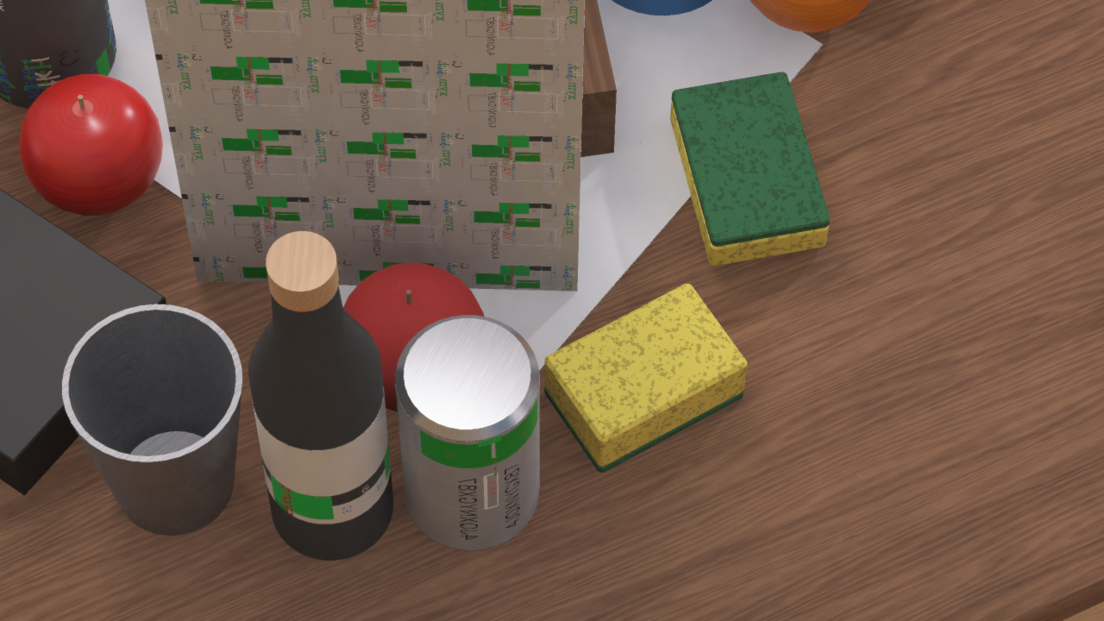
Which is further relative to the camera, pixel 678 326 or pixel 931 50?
pixel 931 50

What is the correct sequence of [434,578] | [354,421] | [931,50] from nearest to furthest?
1. [354,421]
2. [434,578]
3. [931,50]

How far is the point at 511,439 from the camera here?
139.4 centimetres

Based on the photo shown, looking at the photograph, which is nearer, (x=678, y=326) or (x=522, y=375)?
(x=522, y=375)

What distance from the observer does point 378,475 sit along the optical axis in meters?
1.434

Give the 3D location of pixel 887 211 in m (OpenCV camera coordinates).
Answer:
(0.174, -0.051, 1.582)

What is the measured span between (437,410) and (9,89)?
0.351 metres

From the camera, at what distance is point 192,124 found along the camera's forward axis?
143.2 centimetres

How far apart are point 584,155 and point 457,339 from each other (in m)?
0.223

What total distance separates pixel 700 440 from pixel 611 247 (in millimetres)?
119

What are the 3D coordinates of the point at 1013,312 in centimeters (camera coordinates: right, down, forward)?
(23.4, 0.1, 155.2)

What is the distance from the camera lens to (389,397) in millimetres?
1481

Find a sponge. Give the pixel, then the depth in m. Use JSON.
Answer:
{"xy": [749, 168], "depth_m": 1.563}

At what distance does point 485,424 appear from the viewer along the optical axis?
138.0cm

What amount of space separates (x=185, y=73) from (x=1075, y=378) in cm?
47.4

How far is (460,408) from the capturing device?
4.542ft

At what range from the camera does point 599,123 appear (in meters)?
1.572

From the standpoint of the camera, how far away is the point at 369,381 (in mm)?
1365
